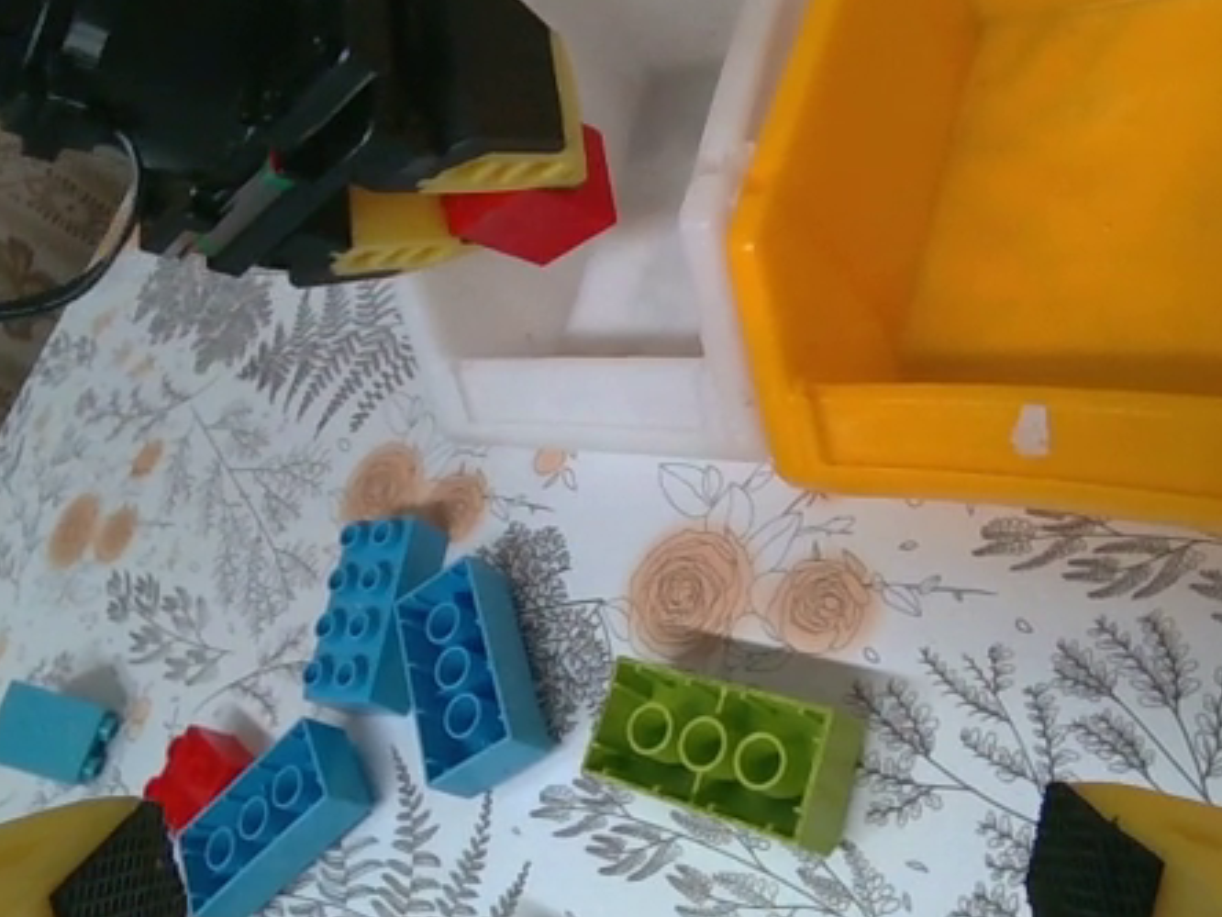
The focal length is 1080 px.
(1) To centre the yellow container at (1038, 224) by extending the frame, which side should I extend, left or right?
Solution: right
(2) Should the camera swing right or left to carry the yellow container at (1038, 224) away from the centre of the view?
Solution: left
